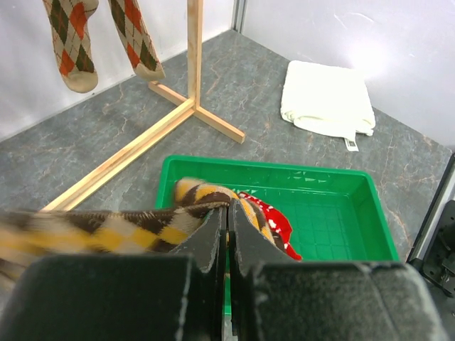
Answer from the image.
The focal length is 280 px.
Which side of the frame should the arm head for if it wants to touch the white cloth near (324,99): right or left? right
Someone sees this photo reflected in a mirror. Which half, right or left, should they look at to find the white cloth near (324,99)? left
